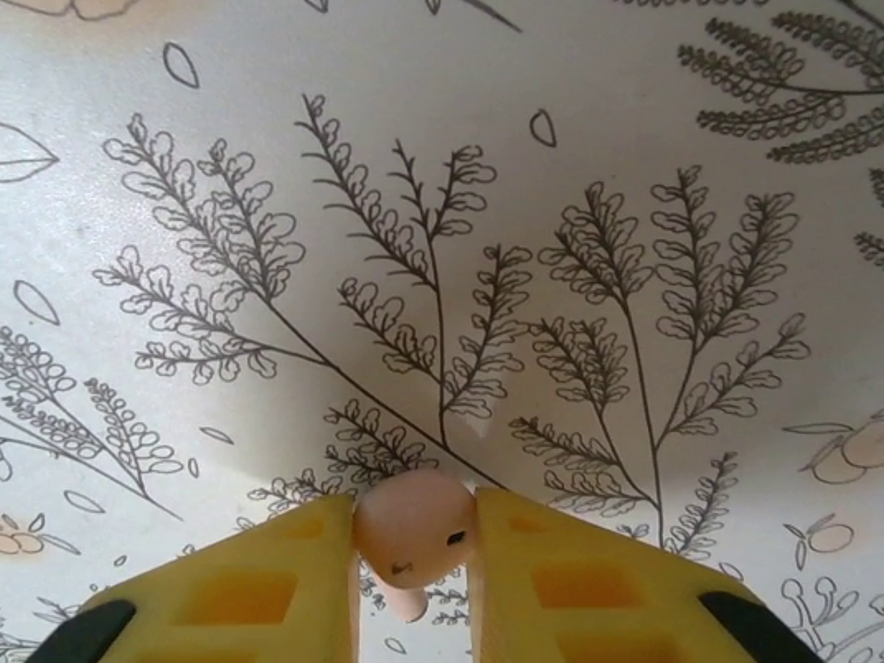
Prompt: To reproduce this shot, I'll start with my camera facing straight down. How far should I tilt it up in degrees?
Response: 36

